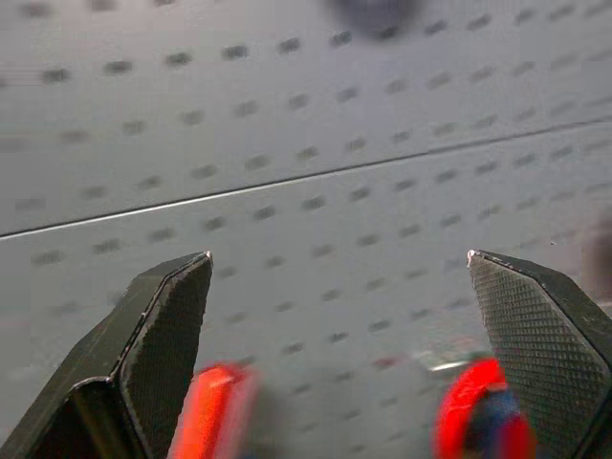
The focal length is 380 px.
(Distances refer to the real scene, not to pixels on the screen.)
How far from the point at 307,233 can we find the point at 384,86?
0.085 metres

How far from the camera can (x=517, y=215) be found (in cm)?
21.8

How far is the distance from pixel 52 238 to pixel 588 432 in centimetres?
19.7

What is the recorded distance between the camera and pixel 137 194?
0.174m

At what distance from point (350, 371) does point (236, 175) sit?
0.413 feet

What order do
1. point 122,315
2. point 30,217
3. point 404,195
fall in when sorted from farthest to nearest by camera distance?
1. point 404,195
2. point 30,217
3. point 122,315

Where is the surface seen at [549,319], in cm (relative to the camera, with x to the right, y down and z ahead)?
(4.6, 1.7, 7.0)

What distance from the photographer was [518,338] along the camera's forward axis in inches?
3.15

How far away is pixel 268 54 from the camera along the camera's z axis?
17.6 cm

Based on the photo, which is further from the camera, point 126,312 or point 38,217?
point 38,217

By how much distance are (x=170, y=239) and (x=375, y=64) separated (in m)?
0.133

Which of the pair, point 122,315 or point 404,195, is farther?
point 404,195

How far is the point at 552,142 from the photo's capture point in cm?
21.3

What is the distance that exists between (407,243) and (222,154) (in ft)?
0.360

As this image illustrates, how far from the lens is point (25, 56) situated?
0.155m

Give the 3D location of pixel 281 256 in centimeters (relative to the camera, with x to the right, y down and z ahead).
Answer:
(-1.2, 1.3, 19.5)

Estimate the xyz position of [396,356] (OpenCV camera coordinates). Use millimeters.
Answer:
(53, 72, 217)

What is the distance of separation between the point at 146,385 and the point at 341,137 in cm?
15.2

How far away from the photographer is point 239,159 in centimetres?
18.2

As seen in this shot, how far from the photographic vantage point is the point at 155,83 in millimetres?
168

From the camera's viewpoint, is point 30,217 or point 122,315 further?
point 30,217

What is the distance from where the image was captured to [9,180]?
0.162m

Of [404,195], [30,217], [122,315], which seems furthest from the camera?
[404,195]
